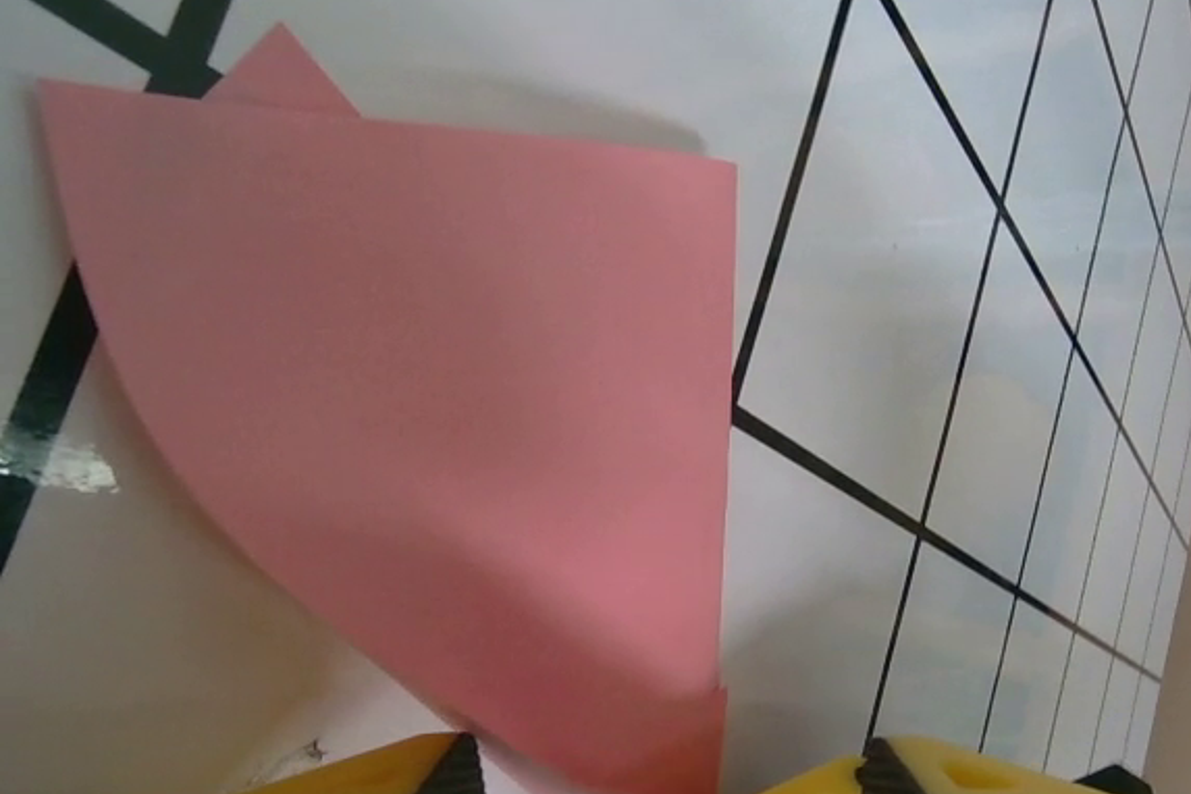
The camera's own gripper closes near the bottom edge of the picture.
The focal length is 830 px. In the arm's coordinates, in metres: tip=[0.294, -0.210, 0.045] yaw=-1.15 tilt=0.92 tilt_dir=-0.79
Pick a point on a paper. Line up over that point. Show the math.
Paper: at (422, 352)
Going straight down, the gripper lands at: (473, 683)
Error right in the image: about -0.005 m
Error up in the image: about 0.047 m
Image right, in the arm's axes = (cos(yaw), sin(yaw)) = (cos(-1.15), sin(-1.15)) = (0.408, -0.913)
Image up, in the arm's axes = (-sin(yaw), cos(yaw)) = (0.913, 0.408)
Move = error right * image right + error up * image up = -0.005 * (0.408, -0.913) + 0.047 * (0.913, 0.408) = (0.041, 0.024) m
Goal = tip + move = (0.294, -0.210) + (0.041, 0.024) = (0.335, -0.186) m
Length of the move = sqrt(0.041^2 + 0.024^2) = 0.048 m
Lined up before the move (within 0.02 m)? 0.048 >= 0.02, so no
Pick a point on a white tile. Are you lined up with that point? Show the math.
White tile: at (815, 566)
Going straight down, the gripper lands at: (473, 683)
Error right in the image: about 0.094 m
Error up in the image: about -0.004 m
Image right, in the arm's axes = (cos(yaw), sin(yaw)) = (cos(-1.15), sin(-1.15)) = (0.408, -0.913)
Image up, in the arm's axes = (-sin(yaw), cos(yaw)) = (0.913, 0.408)
Move = error right * image right + error up * image up = 0.094 * (0.408, -0.913) + (-0.004) * (0.913, 0.408) = (0.035, -0.087) m
Goal = tip + move = (0.294, -0.210) + (0.035, -0.087) = (0.329, -0.297) m
Length of the move = sqrt(0.035^2 + (-0.087)^2) = 0.094 m
Lined up (within 0.02 m)? 0.094 >= 0.02, so no
